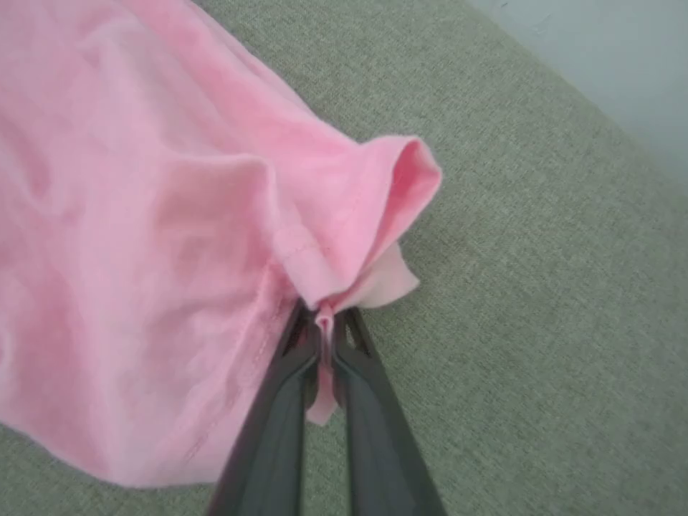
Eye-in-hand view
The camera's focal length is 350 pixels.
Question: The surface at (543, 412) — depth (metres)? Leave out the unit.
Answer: 0.150

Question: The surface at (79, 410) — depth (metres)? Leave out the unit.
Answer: 0.113

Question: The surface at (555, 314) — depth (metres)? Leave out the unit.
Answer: 0.163

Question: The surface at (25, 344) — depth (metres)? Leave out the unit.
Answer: 0.113

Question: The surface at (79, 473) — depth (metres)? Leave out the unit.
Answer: 0.113

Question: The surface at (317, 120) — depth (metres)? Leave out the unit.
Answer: 0.136

